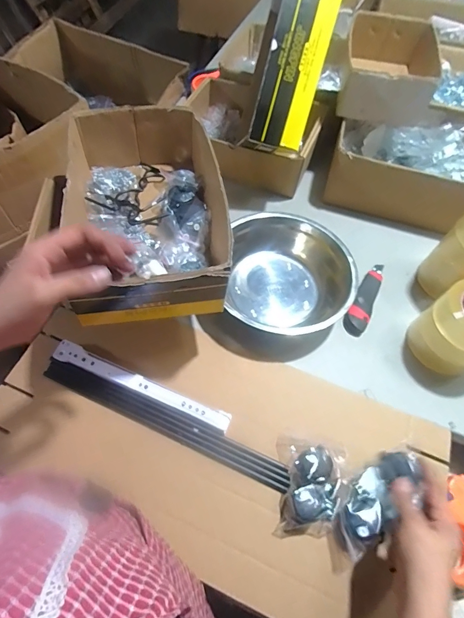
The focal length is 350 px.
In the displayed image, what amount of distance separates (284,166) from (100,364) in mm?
536

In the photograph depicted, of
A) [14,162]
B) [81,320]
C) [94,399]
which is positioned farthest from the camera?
[14,162]

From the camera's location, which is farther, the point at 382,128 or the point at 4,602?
the point at 382,128

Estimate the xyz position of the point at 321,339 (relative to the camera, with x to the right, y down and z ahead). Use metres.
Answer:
(0.150, 0.053, 0.632)

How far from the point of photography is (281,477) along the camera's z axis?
1.670 feet

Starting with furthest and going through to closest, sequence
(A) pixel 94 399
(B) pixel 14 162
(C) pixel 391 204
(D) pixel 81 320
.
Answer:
1. (C) pixel 391 204
2. (B) pixel 14 162
3. (A) pixel 94 399
4. (D) pixel 81 320

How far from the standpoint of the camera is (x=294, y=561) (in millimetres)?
467

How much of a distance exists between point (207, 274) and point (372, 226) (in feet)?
1.594

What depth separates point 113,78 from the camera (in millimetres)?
1118

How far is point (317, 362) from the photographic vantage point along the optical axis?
61.2 cm

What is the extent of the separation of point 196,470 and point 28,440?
0.259 m

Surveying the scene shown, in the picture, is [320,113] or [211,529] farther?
[320,113]

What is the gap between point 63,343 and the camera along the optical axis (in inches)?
21.68

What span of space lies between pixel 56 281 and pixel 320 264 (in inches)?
17.90

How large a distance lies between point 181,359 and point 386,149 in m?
0.668

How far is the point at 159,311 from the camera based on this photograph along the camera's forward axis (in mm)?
489

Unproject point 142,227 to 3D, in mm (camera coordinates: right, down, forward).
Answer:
(-149, -132, 564)

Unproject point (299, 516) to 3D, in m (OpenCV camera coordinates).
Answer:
(0.084, 0.269, 0.468)

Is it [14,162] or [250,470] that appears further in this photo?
[14,162]

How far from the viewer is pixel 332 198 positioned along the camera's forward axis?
0.777 meters

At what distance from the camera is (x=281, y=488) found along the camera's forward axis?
1.652 feet

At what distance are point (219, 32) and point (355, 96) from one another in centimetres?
134.4

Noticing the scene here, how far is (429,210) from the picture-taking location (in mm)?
748
